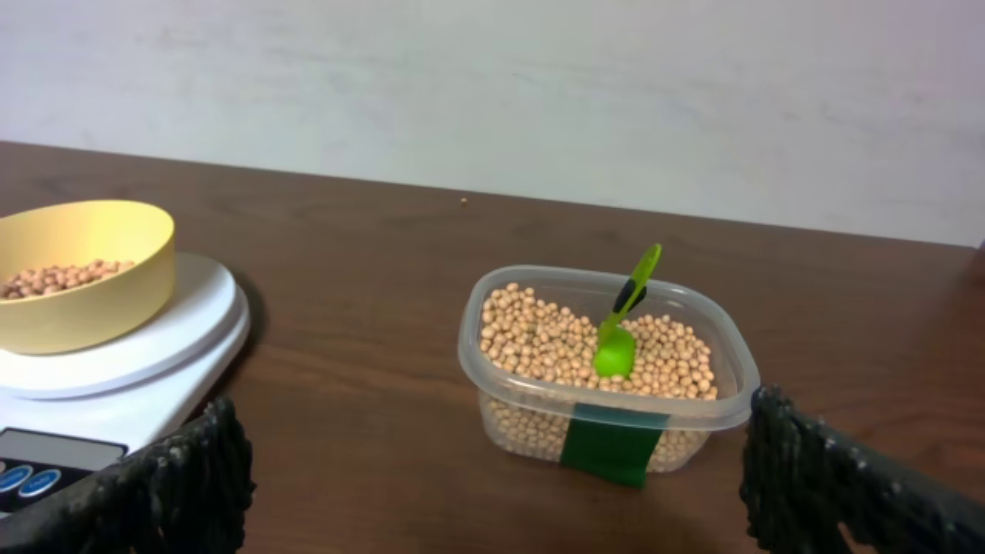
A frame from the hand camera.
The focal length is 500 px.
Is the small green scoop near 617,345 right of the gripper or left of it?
right
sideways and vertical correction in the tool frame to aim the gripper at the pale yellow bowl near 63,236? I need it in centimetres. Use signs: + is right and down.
(-28.5, 4.3)
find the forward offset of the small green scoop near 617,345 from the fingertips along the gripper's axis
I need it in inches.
7.1
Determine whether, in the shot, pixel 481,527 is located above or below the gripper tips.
below
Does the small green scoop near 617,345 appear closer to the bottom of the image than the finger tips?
no
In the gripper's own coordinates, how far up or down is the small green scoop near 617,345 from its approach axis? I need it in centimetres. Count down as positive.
8.9
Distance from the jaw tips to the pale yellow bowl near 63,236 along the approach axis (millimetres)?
237
